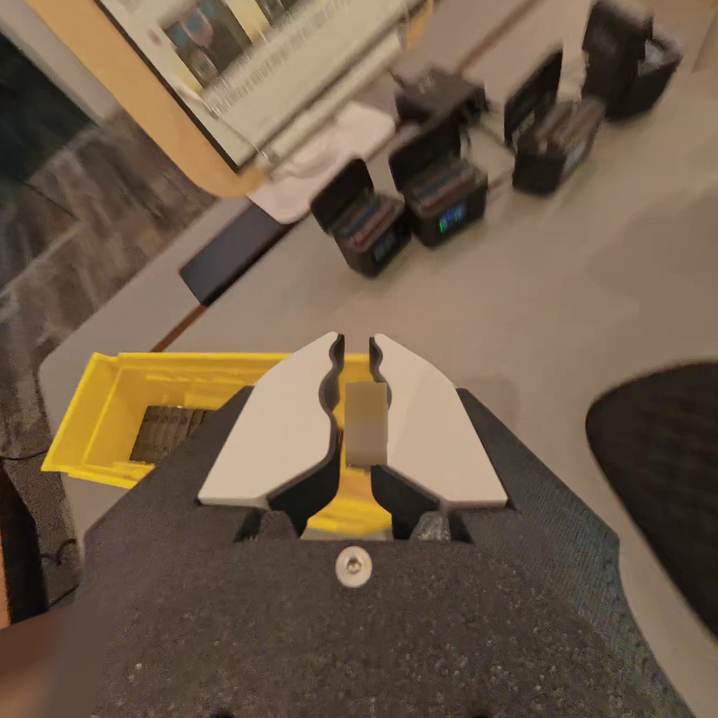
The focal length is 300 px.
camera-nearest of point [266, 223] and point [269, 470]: point [269, 470]
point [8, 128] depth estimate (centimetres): 310.1
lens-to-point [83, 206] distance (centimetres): 222.3
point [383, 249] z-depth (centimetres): 32.5
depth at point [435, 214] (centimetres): 29.4
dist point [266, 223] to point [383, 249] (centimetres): 21.6
